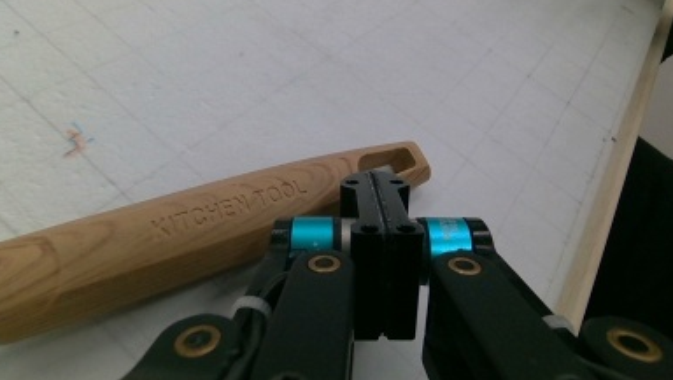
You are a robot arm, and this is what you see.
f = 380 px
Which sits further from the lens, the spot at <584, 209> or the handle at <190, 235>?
The spot at <584, 209>
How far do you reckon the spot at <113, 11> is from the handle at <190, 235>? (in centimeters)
11.3 centimeters
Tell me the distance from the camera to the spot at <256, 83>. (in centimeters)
14.8 centimeters
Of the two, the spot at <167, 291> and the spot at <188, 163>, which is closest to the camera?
The spot at <167, 291>
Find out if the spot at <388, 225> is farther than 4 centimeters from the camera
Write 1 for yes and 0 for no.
1
